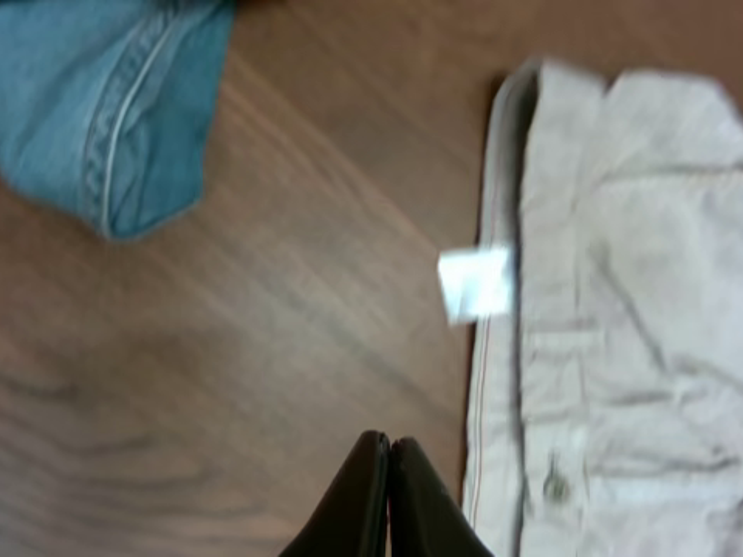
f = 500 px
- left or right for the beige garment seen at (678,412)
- right
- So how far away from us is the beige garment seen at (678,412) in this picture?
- 33.9 cm
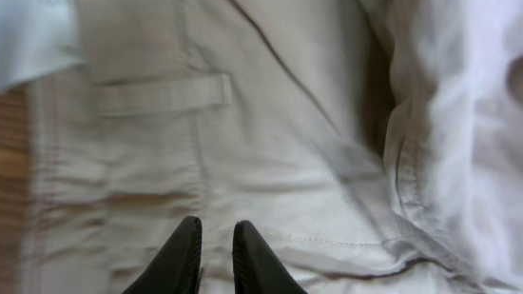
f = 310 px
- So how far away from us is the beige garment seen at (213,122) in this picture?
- 14.2 cm
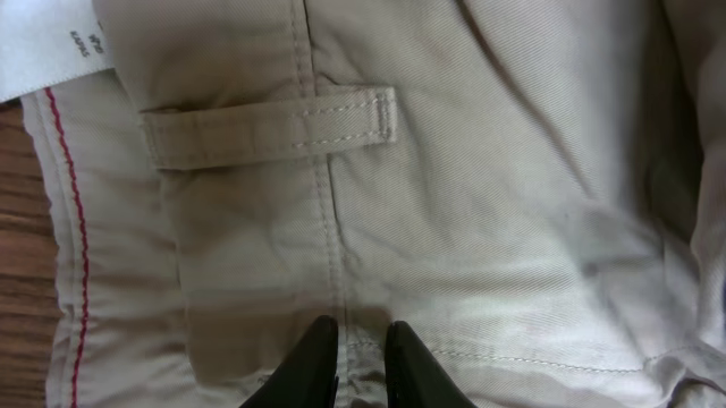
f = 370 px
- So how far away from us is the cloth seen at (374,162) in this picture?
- 8.9 cm
